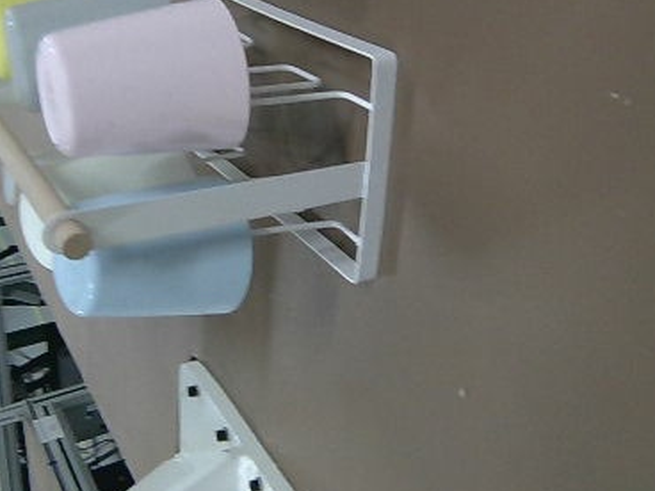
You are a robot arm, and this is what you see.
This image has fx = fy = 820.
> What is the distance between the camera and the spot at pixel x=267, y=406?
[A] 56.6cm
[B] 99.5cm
A
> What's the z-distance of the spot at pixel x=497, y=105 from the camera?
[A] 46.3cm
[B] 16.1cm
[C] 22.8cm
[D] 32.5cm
D
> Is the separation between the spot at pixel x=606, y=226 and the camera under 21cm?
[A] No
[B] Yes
A
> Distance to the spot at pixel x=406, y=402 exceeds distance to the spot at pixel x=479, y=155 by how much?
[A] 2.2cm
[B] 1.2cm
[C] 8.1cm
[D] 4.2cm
C
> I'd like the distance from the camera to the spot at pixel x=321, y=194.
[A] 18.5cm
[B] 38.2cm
B
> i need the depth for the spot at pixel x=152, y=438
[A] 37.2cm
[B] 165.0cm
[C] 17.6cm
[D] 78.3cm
D
